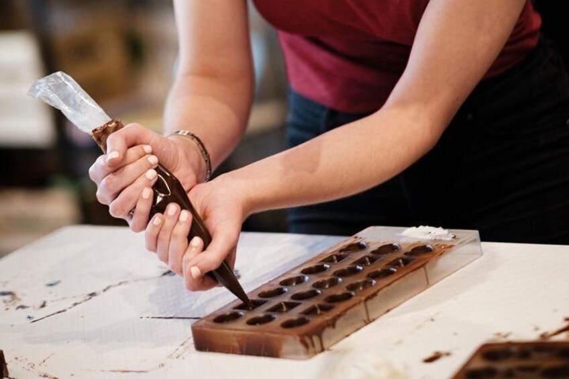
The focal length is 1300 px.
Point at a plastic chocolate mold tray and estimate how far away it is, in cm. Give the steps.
Pixel: (333, 293)
Edge pixels: (196, 347), (478, 235)
Size in the image = √((478 − 196)² + (347 − 235)²) = 303 px
Real size ≈ 28.8 cm
Distance from the camera = focal length × real size ÷ size in the image = 1300 × 28.8 ÷ 303 = 123.6 cm
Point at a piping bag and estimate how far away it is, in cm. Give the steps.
Pixel: (100, 131)
Edge pixels: (47, 75), (251, 306)
Size in the image = √((251 − 47)² + (306 − 75)²) = 308 px
Real size ≈ 30.0 cm
Distance from the camera = focal length × real size ÷ size in the image = 1300 × 30.0 ÷ 308 = 126.6 cm
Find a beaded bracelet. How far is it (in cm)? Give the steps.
Pixel: (198, 147)
Edge pixels: (182, 130), (211, 176)
Size in the image = √((211 − 182)² + (176 − 130)²) = 54 px
Real size ≈ 6.0 cm
Distance from the camera = focal length × real size ÷ size in the image = 1300 × 6.0 ÷ 54 = 144.4 cm
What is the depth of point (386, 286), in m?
1.229
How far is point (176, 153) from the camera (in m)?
1.387
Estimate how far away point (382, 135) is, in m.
1.362
